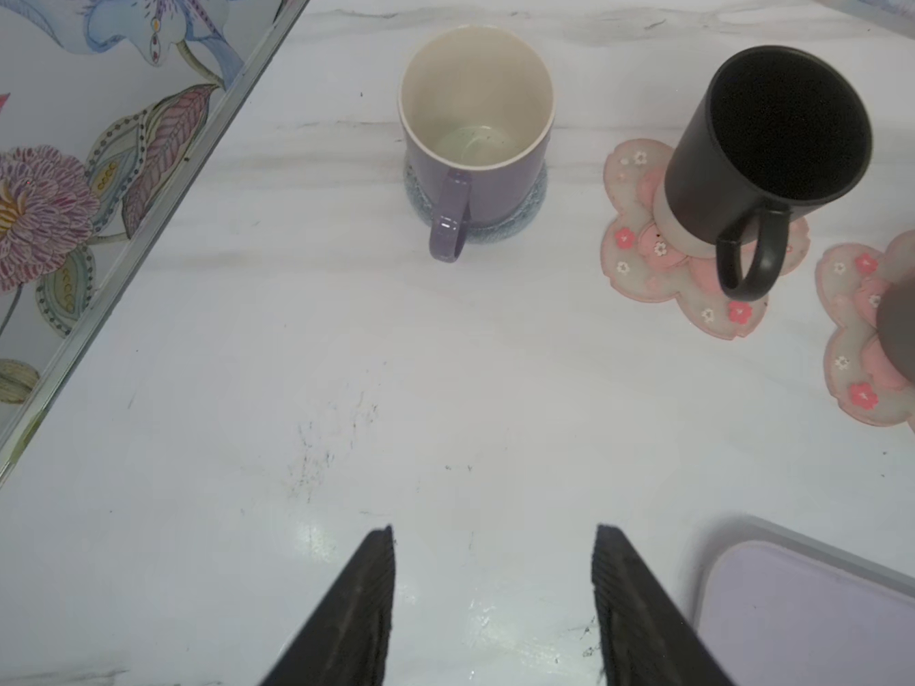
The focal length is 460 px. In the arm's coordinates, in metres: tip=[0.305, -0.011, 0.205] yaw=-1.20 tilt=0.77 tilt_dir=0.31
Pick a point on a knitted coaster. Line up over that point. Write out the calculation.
Knitted coaster: at (507, 226)
Going straight down, the gripper lands at: (478, 485)
Gap right in the image ~ 0.018 m
Gap up in the image ~ 0.159 m
Image right, in the arm's axes = (cos(yaw), sin(yaw)) = (cos(-1.20), sin(-1.20)) = (0.362, -0.932)
Image up, in the arm's axes = (-sin(yaw), cos(yaw)) = (0.932, 0.362)
Move = gap right * image right + gap up * image up = 0.018 * (0.362, -0.932) + 0.159 * (0.932, 0.362) = (0.155, 0.041) m
Goal = tip + move = (0.305, -0.011) + (0.155, 0.041) = (0.460, 0.030) m
Length of the move = sqrt(0.155**2 + 0.041**2) = 0.160 m
Lined up to begin with (within 0.02 m)? 0.160 >= 0.02, so no
